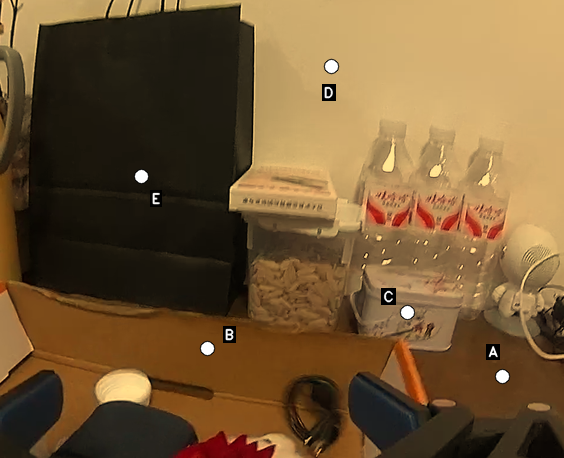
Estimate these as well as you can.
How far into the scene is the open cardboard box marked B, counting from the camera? around 0.316 metres
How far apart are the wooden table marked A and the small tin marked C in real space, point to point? around 0.126 metres
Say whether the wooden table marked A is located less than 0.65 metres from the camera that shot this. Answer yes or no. yes
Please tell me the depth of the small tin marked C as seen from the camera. around 0.430 metres
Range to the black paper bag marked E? around 0.448 metres
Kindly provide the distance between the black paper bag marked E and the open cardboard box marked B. around 0.217 metres
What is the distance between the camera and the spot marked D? around 0.512 metres
